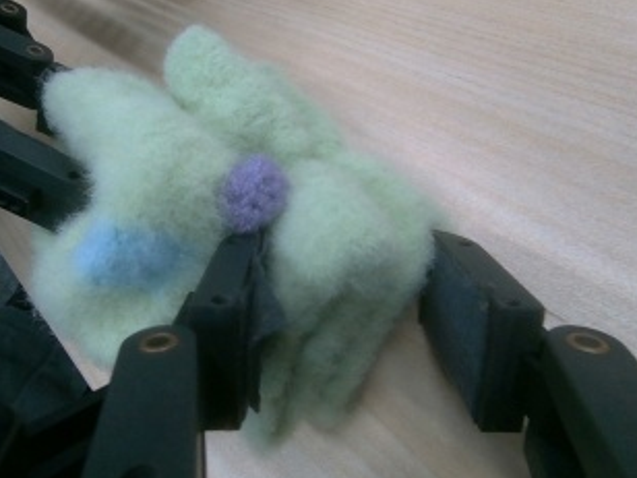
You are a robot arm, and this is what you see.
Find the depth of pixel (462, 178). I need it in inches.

4.8 inches.

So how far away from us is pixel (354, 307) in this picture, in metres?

Approximately 0.089 metres.

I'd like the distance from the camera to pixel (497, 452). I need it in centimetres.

It's 9.6 centimetres away.

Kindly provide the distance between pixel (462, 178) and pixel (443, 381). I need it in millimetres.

I get 53 millimetres.

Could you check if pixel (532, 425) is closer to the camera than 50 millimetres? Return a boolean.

False

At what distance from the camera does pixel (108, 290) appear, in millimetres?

Pixel (108, 290) sits about 95 millimetres away.

